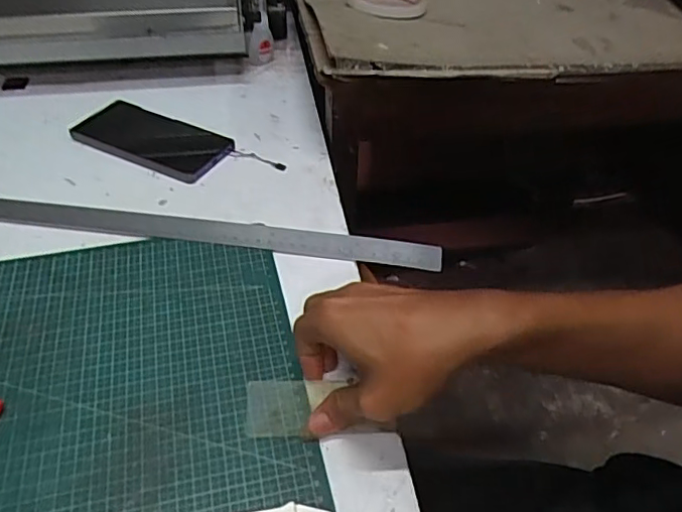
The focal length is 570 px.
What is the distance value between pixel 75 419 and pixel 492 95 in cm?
48.5

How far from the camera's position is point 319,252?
495mm

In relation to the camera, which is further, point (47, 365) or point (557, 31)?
point (557, 31)

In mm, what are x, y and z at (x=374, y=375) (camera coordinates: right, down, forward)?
(19, 68, 324)

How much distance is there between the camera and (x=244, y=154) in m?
0.61

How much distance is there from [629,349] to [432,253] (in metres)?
0.20

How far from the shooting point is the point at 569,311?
32.8cm

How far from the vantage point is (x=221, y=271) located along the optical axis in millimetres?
480

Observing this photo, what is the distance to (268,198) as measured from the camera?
553mm

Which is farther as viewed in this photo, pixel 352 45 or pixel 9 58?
pixel 9 58

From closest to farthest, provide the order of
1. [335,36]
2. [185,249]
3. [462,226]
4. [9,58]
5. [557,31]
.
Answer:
[185,249]
[335,36]
[557,31]
[9,58]
[462,226]

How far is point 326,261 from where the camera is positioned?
1.603ft

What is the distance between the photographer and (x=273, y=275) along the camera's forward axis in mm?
477

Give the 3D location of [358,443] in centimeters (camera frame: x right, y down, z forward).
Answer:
(1.1, 12.1, 36.7)

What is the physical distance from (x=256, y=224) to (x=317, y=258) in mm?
72

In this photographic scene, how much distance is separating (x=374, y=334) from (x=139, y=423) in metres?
0.17

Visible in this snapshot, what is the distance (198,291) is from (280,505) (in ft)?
0.63

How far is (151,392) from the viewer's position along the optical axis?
393 mm

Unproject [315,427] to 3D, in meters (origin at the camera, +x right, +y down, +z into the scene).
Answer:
(-0.016, 0.110, 0.367)

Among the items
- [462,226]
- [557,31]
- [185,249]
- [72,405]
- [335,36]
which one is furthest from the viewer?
[462,226]

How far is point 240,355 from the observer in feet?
1.37

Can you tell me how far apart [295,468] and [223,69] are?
57.5 cm

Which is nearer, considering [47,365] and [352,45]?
[47,365]
